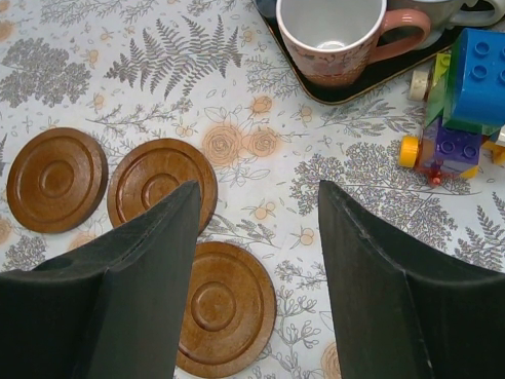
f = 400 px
With respect to the gripper, is the reddish-brown coaster seen at column 60, row 171 located on the left or on the right? Use a full sentence. From the hand's current position, the reddish-brown coaster seen at column 60, row 171 is to the left.
Measure the sideways offset of the thick-edged coaster seen at column 157, row 165 from the jaws. (in cm) Use a full sentence. The side offset from the fingertips to the thick-edged coaster seen at column 157, row 165 works out to 10.2 centimetres left.
How far ahead, along the approach direction, is the thick-edged coaster seen at column 157, row 165 from the gripper fingers, in cm? Use a full sentence. To be level with the thick-edged coaster seen at column 157, row 165, the gripper must still advance 15.1 centimetres.
Is the reddish-brown coaster seen at column 60, row 171 beyond where the jaws end up after a 35 centimetres advance along their pointing direction? No
